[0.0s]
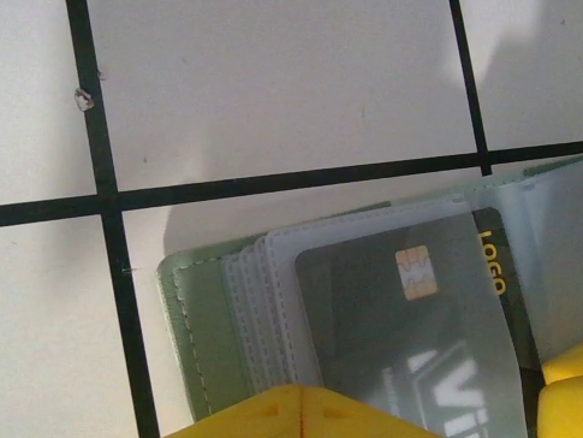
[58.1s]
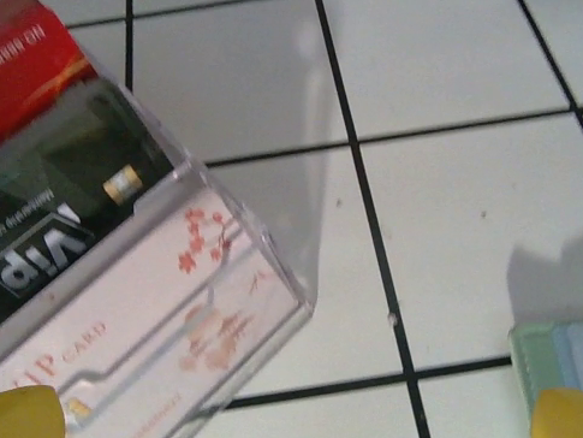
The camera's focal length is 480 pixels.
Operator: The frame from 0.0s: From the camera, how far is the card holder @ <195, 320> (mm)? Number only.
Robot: 97
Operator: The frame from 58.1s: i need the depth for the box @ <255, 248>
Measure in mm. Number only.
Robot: 154
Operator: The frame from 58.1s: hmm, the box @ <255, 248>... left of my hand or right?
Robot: left
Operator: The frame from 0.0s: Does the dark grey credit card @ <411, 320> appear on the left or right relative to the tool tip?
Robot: right
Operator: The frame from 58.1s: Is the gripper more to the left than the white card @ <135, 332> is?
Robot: No.
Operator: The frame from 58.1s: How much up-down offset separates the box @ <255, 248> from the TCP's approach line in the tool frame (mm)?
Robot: 1 up
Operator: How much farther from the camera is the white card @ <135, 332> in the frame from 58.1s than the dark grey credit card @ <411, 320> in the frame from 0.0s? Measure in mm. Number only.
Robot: 36
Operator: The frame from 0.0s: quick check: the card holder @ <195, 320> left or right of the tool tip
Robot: left
